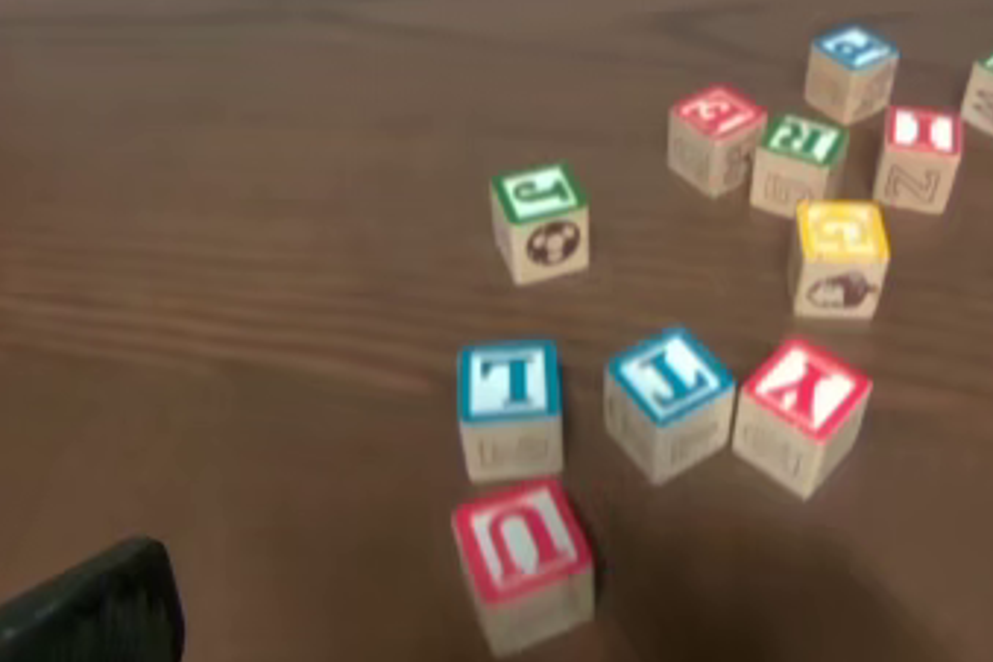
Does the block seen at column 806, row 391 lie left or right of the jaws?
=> right
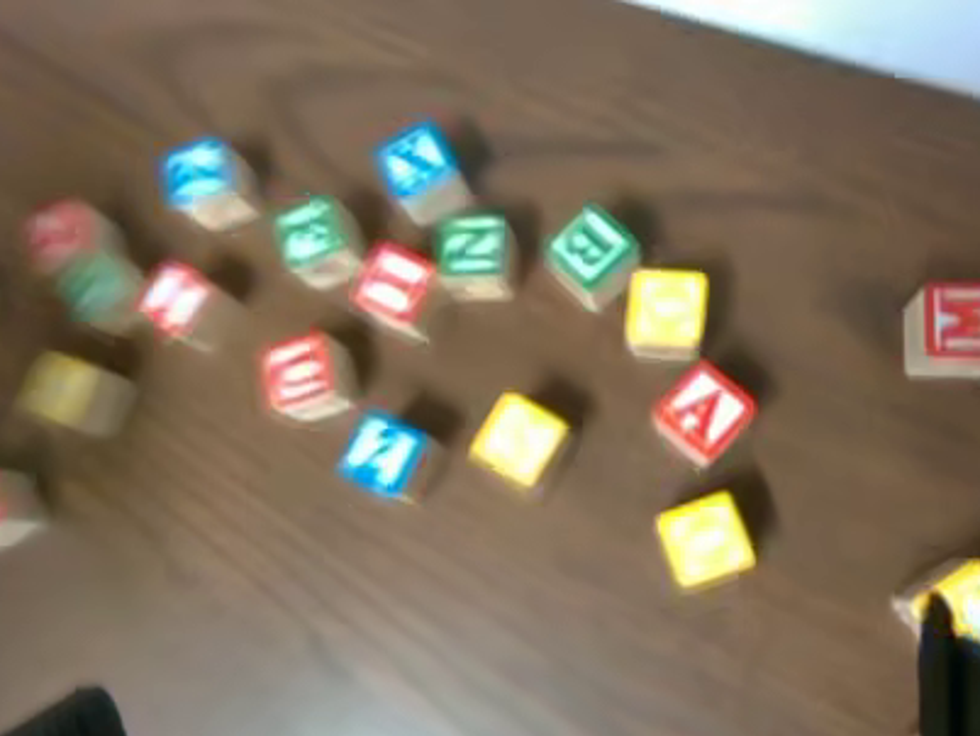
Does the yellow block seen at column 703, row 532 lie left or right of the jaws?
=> right
